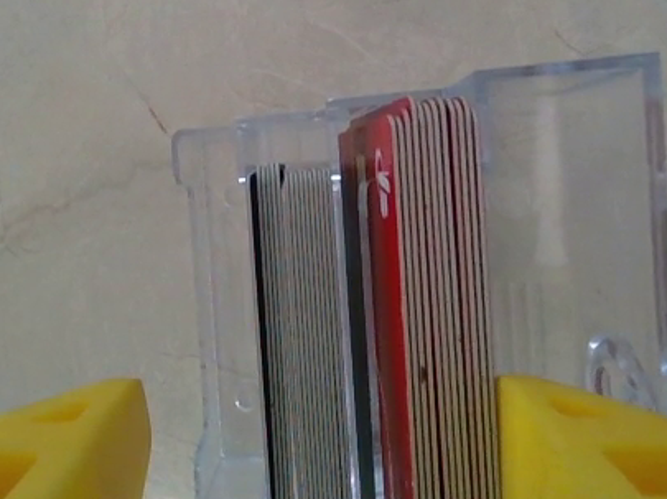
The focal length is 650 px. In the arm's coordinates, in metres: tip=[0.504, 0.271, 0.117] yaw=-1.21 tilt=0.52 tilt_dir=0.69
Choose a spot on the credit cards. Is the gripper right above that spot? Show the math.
Credit cards: at (429, 346)
Where the gripper would land: (330, 382)
Gap right in the picture ≈ 0.017 m
Gap up in the picture ≈ 0.010 m
Picture right, in the arm's axes = (cos(yaw), sin(yaw)) = (cos(-1.21), sin(-1.21)) = (0.353, -0.936)
Picture up, in the arm's axes = (-sin(yaw), cos(yaw)) = (0.936, 0.353)
Move = gap right · picture right + gap up · picture up = 0.017 · (0.353, -0.936) + 0.010 · (0.936, 0.353) = (0.015, -0.012) m
Goal = tip + move = (0.504, 0.271) + (0.015, -0.012) = (0.519, 0.259) m
Distance to move = √(0.015² + (-0.012)²) = 0.019 m
Lined up (within 0.02 m)? 0.019 < 0.02, so yes
